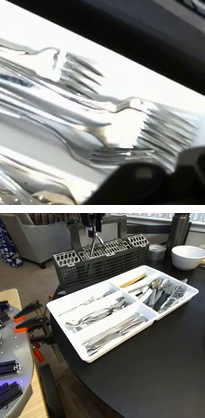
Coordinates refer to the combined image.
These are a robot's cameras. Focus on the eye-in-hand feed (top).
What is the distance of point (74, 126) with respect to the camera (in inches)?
15.26

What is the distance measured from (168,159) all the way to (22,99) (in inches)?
4.76

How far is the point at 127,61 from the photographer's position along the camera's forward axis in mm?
333

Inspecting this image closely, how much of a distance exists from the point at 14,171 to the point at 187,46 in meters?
0.169

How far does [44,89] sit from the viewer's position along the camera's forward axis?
386 millimetres

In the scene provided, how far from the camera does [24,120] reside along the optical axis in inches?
15.40

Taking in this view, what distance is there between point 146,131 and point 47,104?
7.9 centimetres

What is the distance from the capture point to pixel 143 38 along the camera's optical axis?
37.0cm

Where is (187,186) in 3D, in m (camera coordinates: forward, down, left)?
(0.122, 0.022, -0.022)

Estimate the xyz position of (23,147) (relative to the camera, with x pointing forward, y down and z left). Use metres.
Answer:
(0.372, 0.033, 0.055)

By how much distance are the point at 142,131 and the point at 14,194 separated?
11.4 centimetres

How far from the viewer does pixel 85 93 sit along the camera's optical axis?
1.254 feet

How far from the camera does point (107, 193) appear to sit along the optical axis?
113 mm

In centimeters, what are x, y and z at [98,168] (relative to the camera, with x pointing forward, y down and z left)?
(37.8, 5.1, 0.2)

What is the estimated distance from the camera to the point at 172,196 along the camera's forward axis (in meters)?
0.118

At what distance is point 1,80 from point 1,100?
15mm

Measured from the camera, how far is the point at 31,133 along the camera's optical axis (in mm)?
386
